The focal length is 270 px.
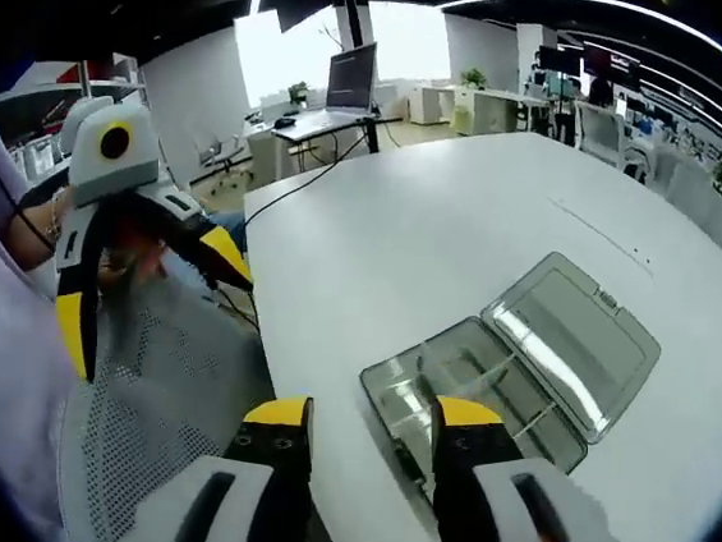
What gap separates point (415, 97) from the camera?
4025 millimetres

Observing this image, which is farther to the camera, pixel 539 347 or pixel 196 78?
pixel 196 78

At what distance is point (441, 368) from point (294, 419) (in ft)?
0.481

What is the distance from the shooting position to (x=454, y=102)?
145.56 inches

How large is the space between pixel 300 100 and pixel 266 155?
837 mm

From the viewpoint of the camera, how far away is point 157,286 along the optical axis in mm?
207

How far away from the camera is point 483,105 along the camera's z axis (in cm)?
309.2

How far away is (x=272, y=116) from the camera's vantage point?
7.545ft

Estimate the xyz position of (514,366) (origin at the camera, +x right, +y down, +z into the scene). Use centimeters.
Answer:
(12.3, 7.5, 18.1)

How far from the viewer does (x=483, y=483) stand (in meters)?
0.046

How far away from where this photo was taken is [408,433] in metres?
0.157

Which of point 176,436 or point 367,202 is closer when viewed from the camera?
point 176,436

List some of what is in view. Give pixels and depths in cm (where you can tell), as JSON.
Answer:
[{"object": "lid", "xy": [573, 329], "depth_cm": 18.6}, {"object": "grey mesh chair", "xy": [151, 403]}]

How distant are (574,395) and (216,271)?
0.294 metres

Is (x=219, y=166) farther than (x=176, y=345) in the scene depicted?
Yes

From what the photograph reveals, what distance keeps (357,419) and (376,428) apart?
1.9 centimetres

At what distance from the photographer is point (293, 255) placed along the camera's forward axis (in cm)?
41.4

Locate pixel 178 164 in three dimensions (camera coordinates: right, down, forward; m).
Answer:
(-3.066, -1.824, 3.515)
